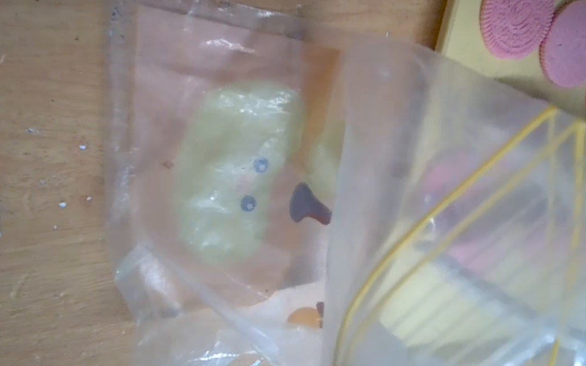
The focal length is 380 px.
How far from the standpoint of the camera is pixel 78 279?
18.3cm

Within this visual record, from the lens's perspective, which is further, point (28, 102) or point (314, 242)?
point (314, 242)

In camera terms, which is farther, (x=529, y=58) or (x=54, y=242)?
(x=529, y=58)

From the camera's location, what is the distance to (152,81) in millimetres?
160

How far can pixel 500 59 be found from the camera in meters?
0.194

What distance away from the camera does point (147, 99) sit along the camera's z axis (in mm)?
162

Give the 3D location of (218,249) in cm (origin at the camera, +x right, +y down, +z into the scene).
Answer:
(-3.6, 3.1, 19.5)

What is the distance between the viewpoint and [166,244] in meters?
0.187

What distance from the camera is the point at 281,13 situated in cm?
16.3

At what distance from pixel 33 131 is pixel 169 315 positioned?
0.101 metres

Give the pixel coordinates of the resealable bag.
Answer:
(477, 182)

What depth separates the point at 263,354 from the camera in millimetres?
226

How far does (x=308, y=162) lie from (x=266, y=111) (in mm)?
32

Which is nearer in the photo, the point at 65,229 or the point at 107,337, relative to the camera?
the point at 65,229

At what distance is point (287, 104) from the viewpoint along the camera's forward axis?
0.581ft

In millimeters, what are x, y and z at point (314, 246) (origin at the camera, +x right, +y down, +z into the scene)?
(13, 32, 209)

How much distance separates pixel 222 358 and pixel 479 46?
210 mm

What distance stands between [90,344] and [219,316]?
6.1cm
